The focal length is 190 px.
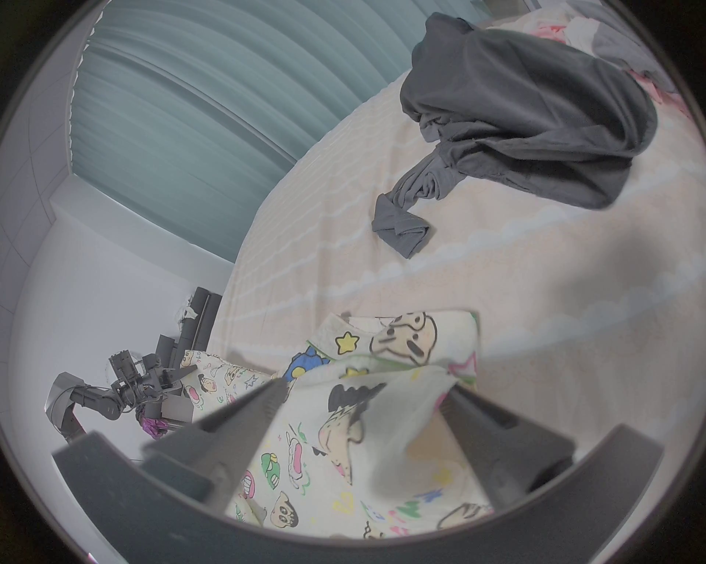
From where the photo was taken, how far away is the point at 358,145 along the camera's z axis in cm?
39.6

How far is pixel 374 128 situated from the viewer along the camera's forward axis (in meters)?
0.38

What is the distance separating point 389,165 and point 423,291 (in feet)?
0.71

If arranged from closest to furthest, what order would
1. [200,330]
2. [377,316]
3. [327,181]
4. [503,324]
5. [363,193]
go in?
[503,324], [377,316], [363,193], [327,181], [200,330]

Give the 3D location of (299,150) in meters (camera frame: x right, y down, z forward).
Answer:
(-0.357, -0.885, 1.102)

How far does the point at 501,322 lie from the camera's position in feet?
0.32

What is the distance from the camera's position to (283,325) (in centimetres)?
27.7

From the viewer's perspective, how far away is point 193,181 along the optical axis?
118.3 centimetres

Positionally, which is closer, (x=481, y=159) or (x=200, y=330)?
(x=481, y=159)

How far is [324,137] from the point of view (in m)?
0.79

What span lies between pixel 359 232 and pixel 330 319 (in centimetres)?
11.5

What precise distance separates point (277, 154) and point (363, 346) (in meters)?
1.45

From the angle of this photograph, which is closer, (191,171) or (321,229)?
(321,229)

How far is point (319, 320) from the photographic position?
0.22m

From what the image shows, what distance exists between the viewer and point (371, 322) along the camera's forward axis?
0.520 feet

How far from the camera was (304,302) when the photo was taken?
26.1cm

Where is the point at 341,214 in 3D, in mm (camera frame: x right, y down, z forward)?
(-17, -108, 293)

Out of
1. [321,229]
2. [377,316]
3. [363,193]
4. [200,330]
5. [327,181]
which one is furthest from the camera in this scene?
[200,330]

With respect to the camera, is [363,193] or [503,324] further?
[363,193]

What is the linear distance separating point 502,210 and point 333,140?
2.318ft

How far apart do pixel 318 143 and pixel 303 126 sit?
34.0 cm

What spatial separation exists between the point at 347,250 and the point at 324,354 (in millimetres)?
129

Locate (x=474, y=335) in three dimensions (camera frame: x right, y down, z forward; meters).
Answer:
(0.074, 0.033, 0.101)
